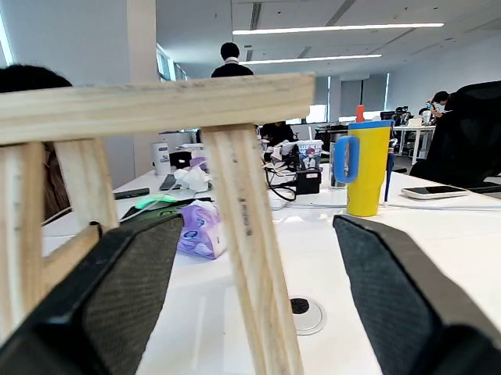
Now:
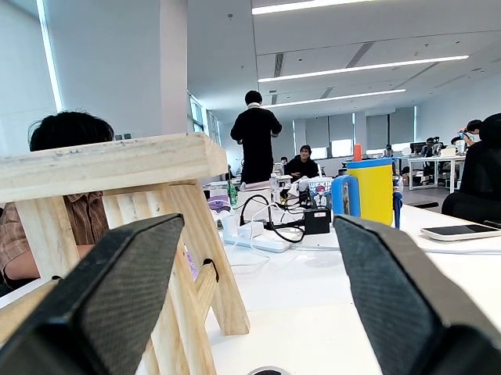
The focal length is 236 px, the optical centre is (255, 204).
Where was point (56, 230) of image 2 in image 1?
[99, 176]
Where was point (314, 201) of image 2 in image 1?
[303, 163]
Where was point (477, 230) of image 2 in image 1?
[448, 191]
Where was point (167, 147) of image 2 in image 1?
[282, 85]
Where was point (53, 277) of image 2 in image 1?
[91, 223]
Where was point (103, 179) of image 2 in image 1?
[221, 114]
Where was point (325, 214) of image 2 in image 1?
[316, 175]
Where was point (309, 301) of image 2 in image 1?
[317, 248]
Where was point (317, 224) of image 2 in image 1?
[308, 185]
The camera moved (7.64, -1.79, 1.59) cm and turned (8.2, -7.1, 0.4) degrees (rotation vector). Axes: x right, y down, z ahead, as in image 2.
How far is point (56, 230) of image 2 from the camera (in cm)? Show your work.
Same point in image 1: (99, 176)
Lens distortion: small
Without the rotation = (99, 176) rotated by (-8.2, 7.1, -0.4) degrees = (139, 212)
Disparity in x = 139 - 56 = 83 px
Pixels from centre = 139 - 255 = -116 px
Depth = (focal length × move right - pixels from centre × move ahead) / disparity = (236 × 7.64 - (-116) × 1.59) / 83 = (1803.04 - (-184.44)) / 83 = 1987.48 / 83 = 23.9 cm
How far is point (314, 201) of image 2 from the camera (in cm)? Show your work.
Same point in image 1: (303, 163)
Lens distortion: small
Without the rotation = (303, 163) rotated by (-8.2, 7.1, -0.4) degrees = (333, 196)
Disparity in x = 333 - 314 = 19 px
Pixels from centre = 333 - 255 = 78 px
Depth = (focal length × move right - pixels from centre × move ahead) / disparity = (236 × 7.64 - 78 × 1.59) / 19 = (1803.04 - 124.02) / 19 = 1679.02 / 19 = 88.4 cm
